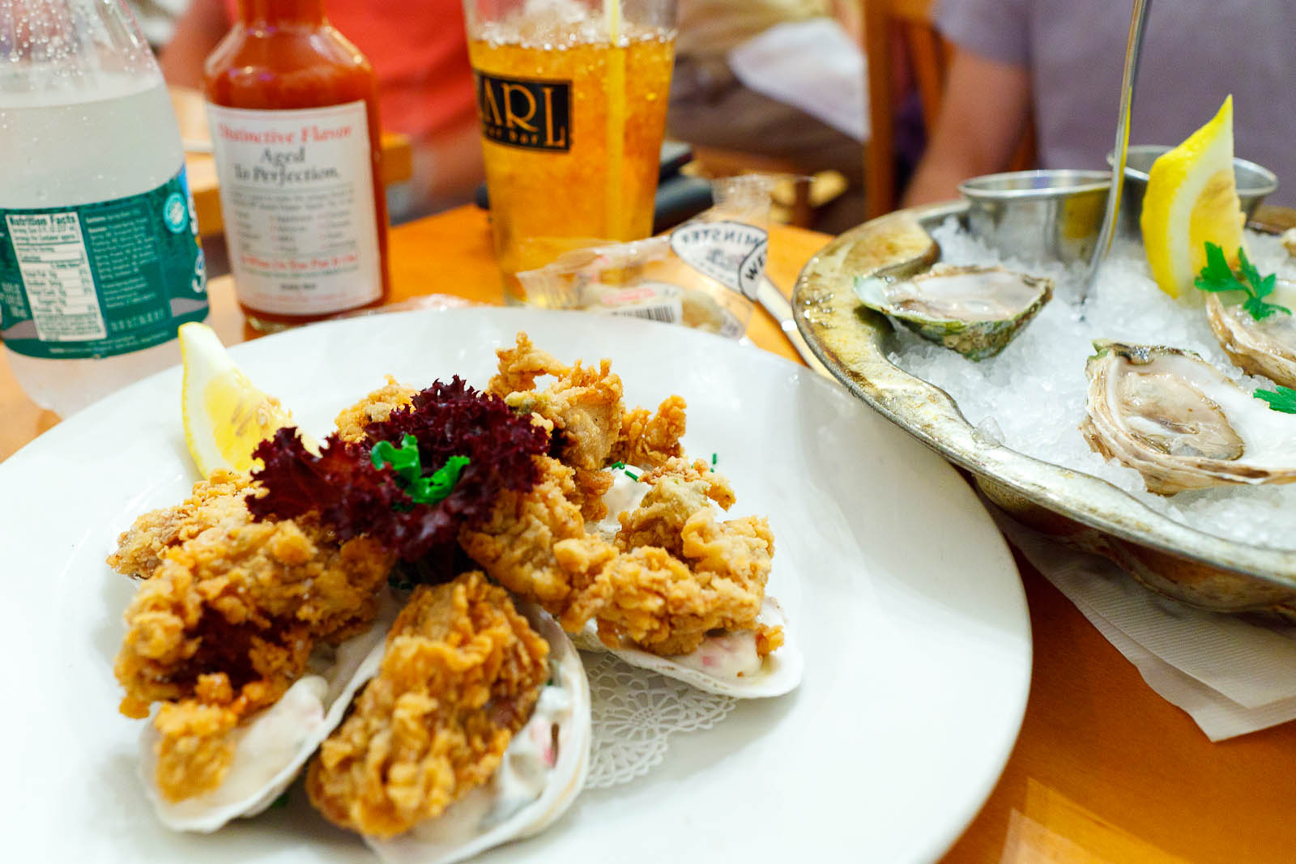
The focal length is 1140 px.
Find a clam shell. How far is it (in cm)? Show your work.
Location: (259, 734)
Edges: (168, 827), (397, 611)
Apparent span = √((397 - 168)² + (827 - 611)²) = 315 px
True span ≈ 7.1 cm
Depth = focal length · true span / apparent span = 1140 · 7.1 / 315 = 25.7 cm
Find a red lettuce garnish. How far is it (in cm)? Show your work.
Location: (385, 490)
Edges: (248, 503), (548, 443)
Apparent span = √((548 - 248)² + (503 - 443)²) = 306 px
True span ≈ 7.5 cm
Depth = focal length · true span / apparent span = 1140 · 7.5 / 306 = 27.9 cm
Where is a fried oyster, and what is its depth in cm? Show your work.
Location: (228, 619)
Edges: (159, 788), (293, 521)
Apparent span = √((293 - 159)² + (788 - 521)²) = 299 px
True span ≈ 7.1 cm
Depth = focal length · true span / apparent span = 1140 · 7.1 / 299 = 27.1 cm
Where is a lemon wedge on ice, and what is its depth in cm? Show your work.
Location: (1191, 205)
Edges: (1170, 295), (1230, 96)
Apparent span = √((1230 - 1170)² + (295 - 96)²) = 208 px
True span ≈ 7.8 cm
Depth = focal length · true span / apparent span = 1140 · 7.8 / 208 = 42.8 cm
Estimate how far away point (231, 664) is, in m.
0.266
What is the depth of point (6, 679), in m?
0.281
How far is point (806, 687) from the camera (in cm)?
29.1
